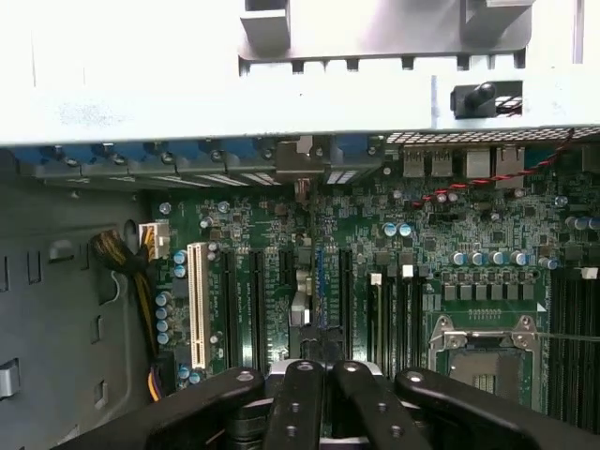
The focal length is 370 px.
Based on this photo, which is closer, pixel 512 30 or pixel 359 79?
pixel 359 79

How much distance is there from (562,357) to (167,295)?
10.88 inches

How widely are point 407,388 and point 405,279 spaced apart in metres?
0.148

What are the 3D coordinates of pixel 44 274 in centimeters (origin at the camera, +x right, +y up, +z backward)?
(-11.7, -2.1, -16.8)

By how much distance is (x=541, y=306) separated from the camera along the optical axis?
25.0cm

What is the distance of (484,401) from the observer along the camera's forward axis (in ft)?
0.293

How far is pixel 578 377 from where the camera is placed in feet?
0.822

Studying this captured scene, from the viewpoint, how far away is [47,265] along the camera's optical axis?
0.558 feet

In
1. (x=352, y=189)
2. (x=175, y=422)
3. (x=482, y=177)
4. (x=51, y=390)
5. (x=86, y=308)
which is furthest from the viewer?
(x=352, y=189)

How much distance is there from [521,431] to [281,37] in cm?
26.0

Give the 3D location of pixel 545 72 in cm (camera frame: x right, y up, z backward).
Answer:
(6.8, 4.4, -10.1)

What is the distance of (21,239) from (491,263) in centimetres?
26.7

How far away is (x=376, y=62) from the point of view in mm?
267

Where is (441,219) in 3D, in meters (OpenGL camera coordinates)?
(0.093, 0.006, -0.242)

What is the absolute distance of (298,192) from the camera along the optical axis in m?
0.237

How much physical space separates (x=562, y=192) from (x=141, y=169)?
261mm

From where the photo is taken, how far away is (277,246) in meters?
0.258

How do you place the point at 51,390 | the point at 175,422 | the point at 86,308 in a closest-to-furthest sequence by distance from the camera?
the point at 175,422 → the point at 51,390 → the point at 86,308

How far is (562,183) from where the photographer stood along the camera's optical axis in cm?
24.6

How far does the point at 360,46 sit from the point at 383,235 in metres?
0.137

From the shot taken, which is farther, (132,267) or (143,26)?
(143,26)

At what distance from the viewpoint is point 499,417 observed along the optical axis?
82mm

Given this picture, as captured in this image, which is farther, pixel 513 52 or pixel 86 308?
pixel 513 52
